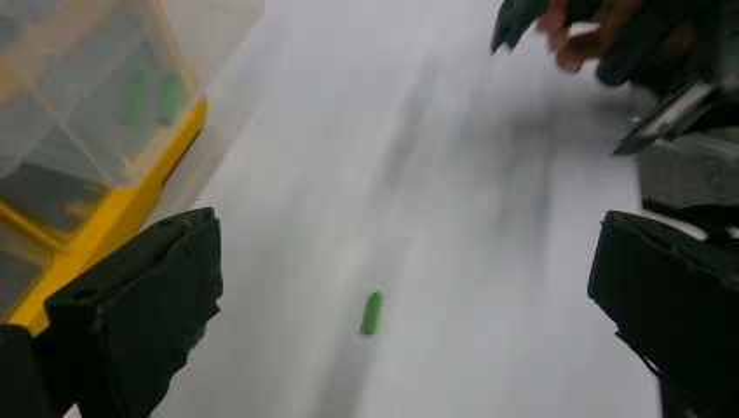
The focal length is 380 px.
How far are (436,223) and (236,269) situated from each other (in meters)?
0.14

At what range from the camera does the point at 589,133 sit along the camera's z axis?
0.33 m

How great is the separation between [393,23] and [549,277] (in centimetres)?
28.2

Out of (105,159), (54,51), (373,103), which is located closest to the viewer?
(54,51)

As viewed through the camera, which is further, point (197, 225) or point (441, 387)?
point (441, 387)

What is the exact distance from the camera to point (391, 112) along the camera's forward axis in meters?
0.32

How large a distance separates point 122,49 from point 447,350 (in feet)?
0.80

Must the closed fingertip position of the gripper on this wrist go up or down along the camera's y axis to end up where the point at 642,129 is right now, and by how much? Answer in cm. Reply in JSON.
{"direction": "up", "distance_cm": 4.0}

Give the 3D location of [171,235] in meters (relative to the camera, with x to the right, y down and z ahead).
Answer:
(-0.039, 0.005, 0.075)

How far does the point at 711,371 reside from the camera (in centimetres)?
6.2

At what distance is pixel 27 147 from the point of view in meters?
0.16

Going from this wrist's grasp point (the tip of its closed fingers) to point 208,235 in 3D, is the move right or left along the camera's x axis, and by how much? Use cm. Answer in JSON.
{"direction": "left", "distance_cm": 4.6}

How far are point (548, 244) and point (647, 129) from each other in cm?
12.2

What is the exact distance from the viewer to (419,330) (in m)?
0.23

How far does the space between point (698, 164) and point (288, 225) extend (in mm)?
1361

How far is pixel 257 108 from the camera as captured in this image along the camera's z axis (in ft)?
1.00

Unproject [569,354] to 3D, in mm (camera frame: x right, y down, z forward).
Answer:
(123, 89, 228)

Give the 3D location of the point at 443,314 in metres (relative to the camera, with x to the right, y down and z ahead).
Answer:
(0.047, 0.066, 0.234)

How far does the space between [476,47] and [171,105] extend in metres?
0.28

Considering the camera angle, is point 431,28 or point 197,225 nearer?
point 197,225

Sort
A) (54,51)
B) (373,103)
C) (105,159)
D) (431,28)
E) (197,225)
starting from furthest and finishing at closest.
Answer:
(431,28) → (373,103) → (105,159) → (54,51) → (197,225)

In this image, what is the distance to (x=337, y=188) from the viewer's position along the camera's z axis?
0.27 meters

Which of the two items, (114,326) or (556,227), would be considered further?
(556,227)

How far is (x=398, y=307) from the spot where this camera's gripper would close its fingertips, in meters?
0.13

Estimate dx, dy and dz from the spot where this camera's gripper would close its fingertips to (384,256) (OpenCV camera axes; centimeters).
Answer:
(0.0, 2.5, 13.7)

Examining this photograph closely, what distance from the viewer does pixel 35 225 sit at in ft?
0.60

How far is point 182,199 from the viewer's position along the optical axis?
258 millimetres
